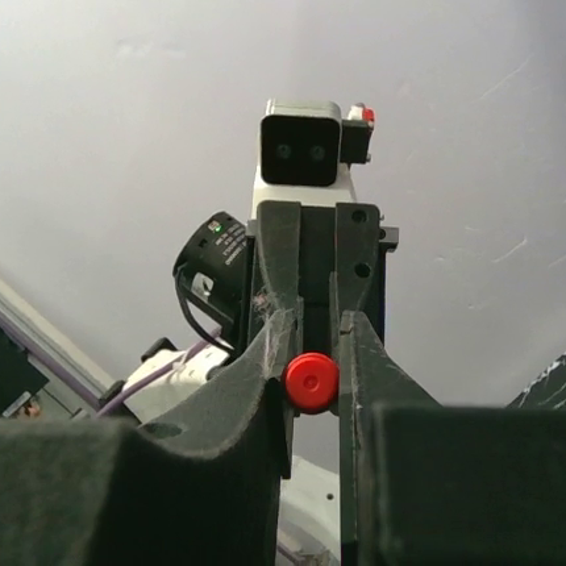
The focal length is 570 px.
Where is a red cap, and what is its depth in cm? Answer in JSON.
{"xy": [312, 369], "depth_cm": 11.2}
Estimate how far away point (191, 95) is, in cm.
77.7
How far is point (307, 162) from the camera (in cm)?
30.5
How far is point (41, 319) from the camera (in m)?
0.82
